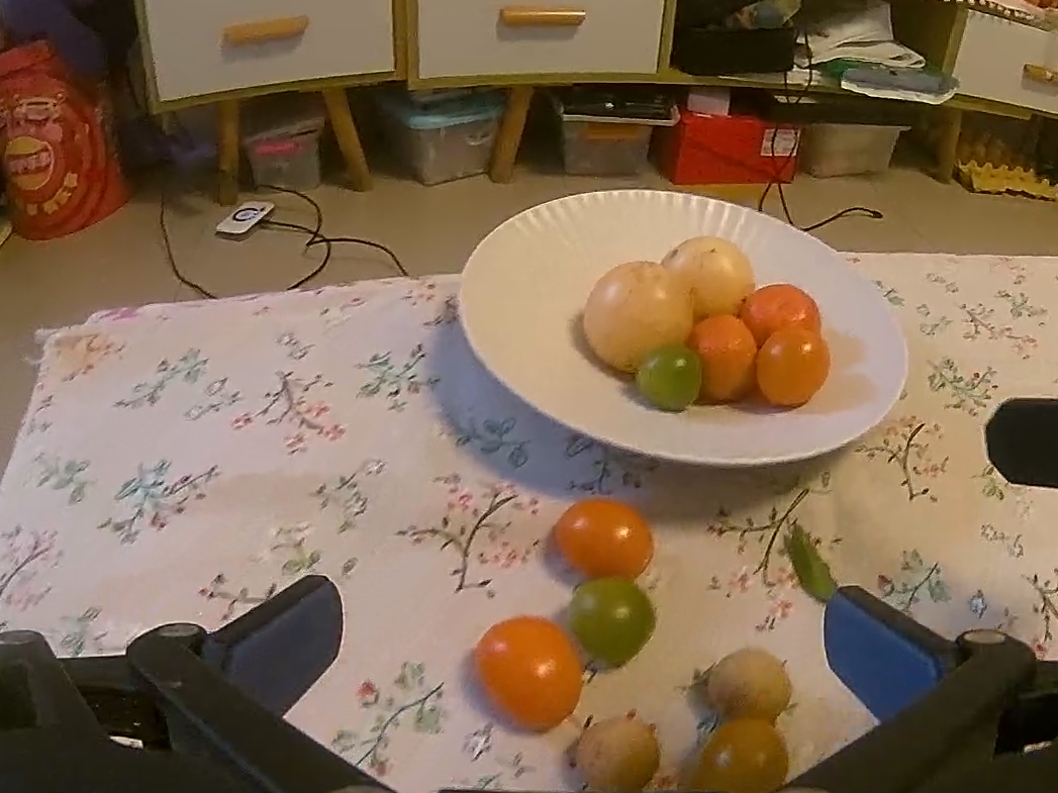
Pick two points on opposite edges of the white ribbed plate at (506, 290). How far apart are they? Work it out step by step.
Real span ≈ 20.8 cm
Opposite edges: (460, 283), (908, 373)
Span in pixels = √((908 − 460)² + (373 − 283)²) = 457 px
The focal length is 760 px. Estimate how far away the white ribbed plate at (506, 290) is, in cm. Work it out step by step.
Distance = focal length × real span ÷ span in pixels = 760 × 20.8 ÷ 457 = 34.6 cm
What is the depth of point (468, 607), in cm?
26.5
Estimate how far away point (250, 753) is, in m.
0.066
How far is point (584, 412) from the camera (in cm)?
29.6
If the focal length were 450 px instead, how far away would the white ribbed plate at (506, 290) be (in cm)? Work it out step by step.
Distance = focal length × real span ÷ span in pixels = 450 × 20.8 ÷ 457 = 20.5 cm
